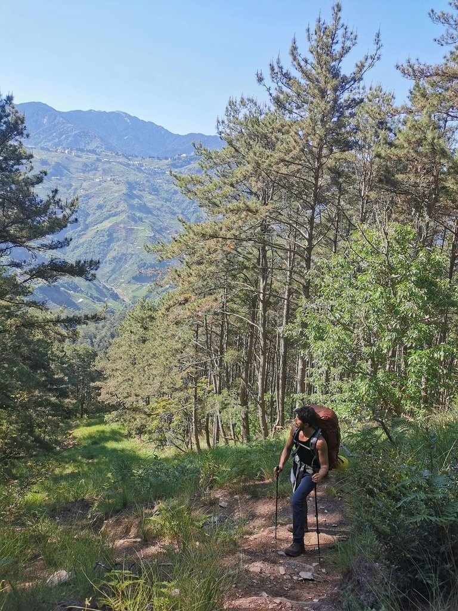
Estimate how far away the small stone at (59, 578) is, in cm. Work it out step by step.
Edge pixels: (46, 581), (70, 574)
Physical size ≈ 20.4 cm
Size in the image = √((70 - 46)² + (581 - 574)²) = 25 px
Focal length ≈ 390 px
Depth = focal length · physical size / size in the image = 390 · 20.4 / 25 = 318.2 cm
